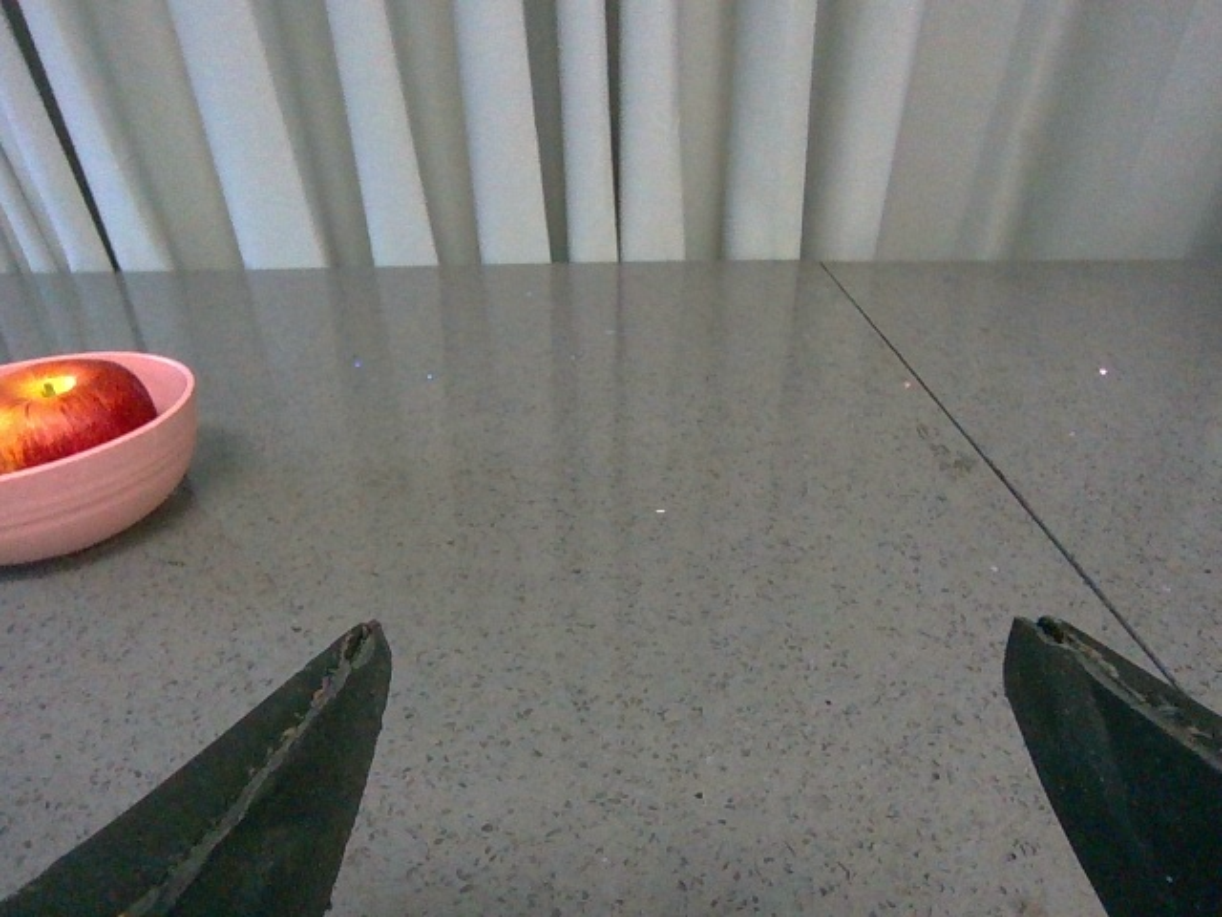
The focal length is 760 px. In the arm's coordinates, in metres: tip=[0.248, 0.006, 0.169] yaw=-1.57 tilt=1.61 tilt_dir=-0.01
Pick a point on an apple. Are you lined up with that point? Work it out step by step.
Apple: at (62, 405)
Spot straight below the gripper: below the image
Error right in the image ≈ -0.252 m
Error up in the image ≈ 0.227 m
Image right, in the arm's axes = (cos(yaw), sin(yaw)) = (cos(-1.57), sin(-1.57)) = (0.001, -1.000)
Image up, in the arm's axes = (-sin(yaw), cos(yaw)) = (1.000, 0.001)
Move = error right * image right + error up * image up = -0.252 * (0.001, -1.000) + 0.227 * (1.000, 0.001) = (0.227, 0.252) m
Goal = tip + move = (0.248, 0.006) + (0.227, 0.252) = (0.475, 0.258) m
Length of the move = sqrt(0.227^2 + 0.252^2) = 0.339 m
Lined up (within 0.02 m)? 0.339 >= 0.02, so no
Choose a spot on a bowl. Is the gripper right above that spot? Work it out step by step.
Bowl: at (65, 505)
Spot straight below the gripper: below the image
Error right in the image ≈ -0.224 m
Error up in the image ≈ 0.175 m
Image right, in the arm's axes = (cos(yaw), sin(yaw)) = (cos(-1.57), sin(-1.57)) = (0.001, -1.000)
Image up, in the arm's axes = (-sin(yaw), cos(yaw)) = (1.000, 0.001)
Move = error right * image right + error up * image up = -0.224 * (0.001, -1.000) + 0.175 * (1.000, 0.001) = (0.175, 0.224) m
Goal = tip + move = (0.248, 0.006) + (0.175, 0.224) = (0.423, 0.230) m
Length of the move = sqrt(0.175^2 + 0.224^2) = 0.284 m
Lined up (within 0.02 m)? 0.284 >= 0.02, so no
